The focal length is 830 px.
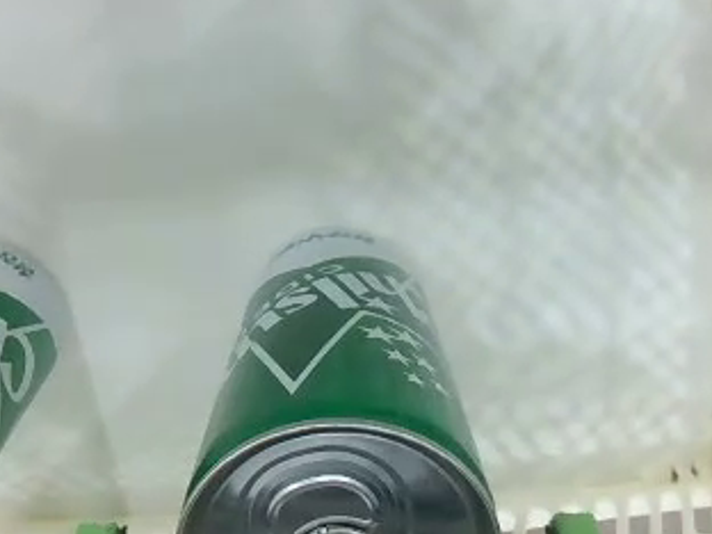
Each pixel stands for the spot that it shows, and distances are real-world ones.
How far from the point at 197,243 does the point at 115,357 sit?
0.046m

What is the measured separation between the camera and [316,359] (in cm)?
14.1

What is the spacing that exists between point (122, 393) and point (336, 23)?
132mm

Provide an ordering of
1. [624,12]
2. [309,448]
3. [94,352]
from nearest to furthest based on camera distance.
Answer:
1. [309,448]
2. [624,12]
3. [94,352]

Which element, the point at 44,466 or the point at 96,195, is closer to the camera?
the point at 96,195

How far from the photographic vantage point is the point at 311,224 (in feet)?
0.794

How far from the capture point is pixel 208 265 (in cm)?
24.4

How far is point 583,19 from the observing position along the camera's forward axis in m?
0.229

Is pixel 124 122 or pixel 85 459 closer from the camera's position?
pixel 124 122

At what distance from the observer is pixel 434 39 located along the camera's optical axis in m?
0.229

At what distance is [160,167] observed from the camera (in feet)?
0.775

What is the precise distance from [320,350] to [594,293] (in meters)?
0.132

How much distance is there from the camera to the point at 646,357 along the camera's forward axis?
0.840ft

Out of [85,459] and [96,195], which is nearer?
[96,195]

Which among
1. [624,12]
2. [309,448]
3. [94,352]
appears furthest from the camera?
[94,352]

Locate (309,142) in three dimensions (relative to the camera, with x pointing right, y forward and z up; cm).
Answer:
(-1.3, 23.6, 3.6)

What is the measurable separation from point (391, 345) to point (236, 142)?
106 mm

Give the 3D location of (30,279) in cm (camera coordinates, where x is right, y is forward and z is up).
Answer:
(-9.4, 22.8, -0.3)

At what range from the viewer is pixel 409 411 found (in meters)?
0.126

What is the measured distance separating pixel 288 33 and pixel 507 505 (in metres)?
0.161

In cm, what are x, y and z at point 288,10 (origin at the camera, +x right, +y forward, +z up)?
(-1.8, 22.6, 7.3)

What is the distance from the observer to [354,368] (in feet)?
0.451

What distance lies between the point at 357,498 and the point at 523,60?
0.499ft
